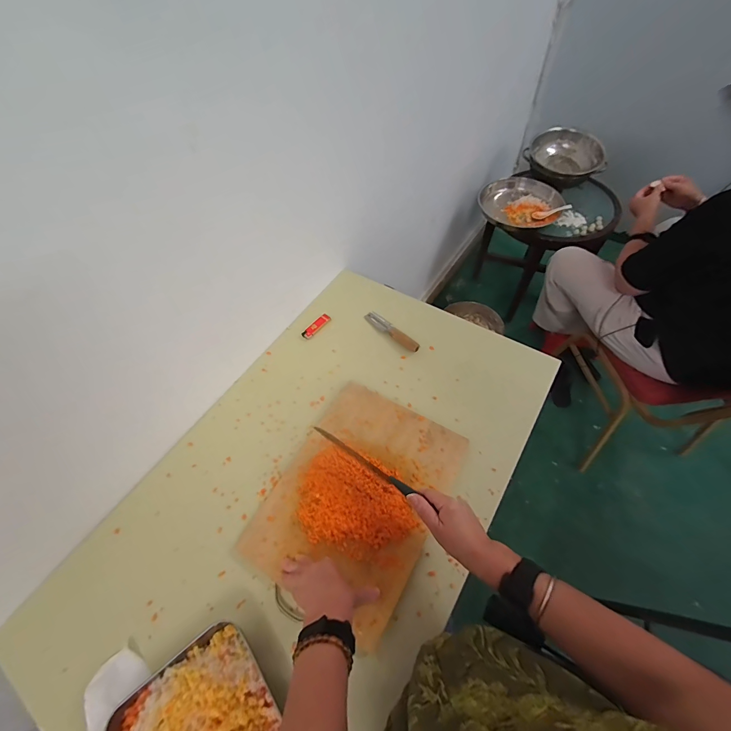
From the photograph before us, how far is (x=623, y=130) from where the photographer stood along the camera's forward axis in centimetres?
120.6

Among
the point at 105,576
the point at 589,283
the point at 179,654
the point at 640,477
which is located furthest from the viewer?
the point at 640,477

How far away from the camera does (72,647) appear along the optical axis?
511mm

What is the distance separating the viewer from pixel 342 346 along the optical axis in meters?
0.80

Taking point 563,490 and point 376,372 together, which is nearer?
point 376,372

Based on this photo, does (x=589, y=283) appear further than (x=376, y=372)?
Yes

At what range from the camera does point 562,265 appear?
43.11 inches

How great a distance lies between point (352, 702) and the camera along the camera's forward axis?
0.47 metres

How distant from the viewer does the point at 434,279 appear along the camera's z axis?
160.1 cm

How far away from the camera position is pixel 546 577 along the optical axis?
407 millimetres

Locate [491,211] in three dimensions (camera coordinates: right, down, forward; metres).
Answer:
(0.481, -0.585, 1.308)

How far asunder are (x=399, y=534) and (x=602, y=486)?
102.5 centimetres

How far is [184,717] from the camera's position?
44.1 centimetres

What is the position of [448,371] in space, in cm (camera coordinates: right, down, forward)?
(18.2, 1.3, 75.4)

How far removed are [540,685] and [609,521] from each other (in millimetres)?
1100

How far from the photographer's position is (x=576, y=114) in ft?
4.55

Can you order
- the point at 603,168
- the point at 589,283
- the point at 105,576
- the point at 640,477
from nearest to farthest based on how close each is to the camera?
the point at 105,576 → the point at 589,283 → the point at 640,477 → the point at 603,168

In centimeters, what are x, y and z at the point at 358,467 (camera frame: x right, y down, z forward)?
(-1.2, 18.6, 62.6)

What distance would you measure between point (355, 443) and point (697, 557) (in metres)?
1.22

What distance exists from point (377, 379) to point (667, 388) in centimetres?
82.9

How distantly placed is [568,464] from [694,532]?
386 millimetres

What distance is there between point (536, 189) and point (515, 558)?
138.0cm

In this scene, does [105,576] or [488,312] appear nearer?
[105,576]
